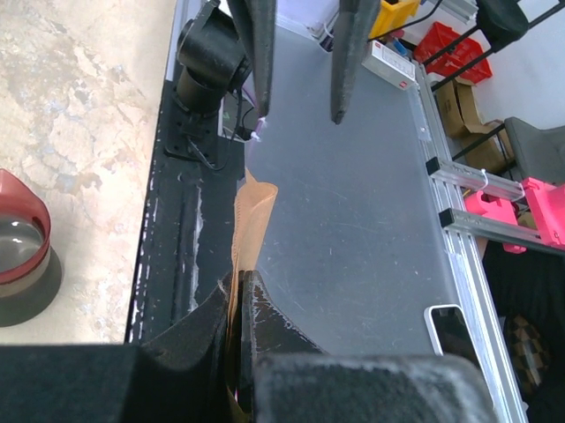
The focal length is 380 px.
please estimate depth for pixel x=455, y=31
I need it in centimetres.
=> 254.4
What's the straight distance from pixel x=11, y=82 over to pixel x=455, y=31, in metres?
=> 2.770
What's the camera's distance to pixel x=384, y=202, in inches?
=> 25.3
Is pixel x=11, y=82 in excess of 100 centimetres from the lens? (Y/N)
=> N
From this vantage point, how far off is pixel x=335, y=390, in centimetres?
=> 3.2
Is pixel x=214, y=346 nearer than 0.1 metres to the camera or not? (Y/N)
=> Y
